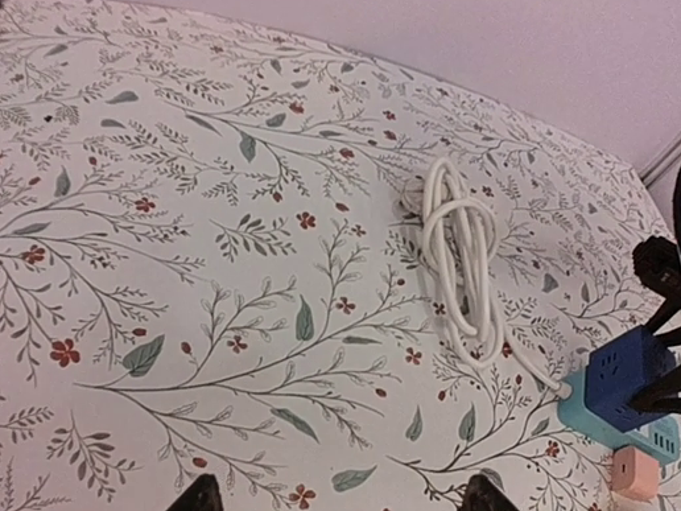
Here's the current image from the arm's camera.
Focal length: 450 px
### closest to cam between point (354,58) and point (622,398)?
point (622,398)

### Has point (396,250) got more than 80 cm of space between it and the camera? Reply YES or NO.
NO

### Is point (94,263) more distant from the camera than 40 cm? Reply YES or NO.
NO

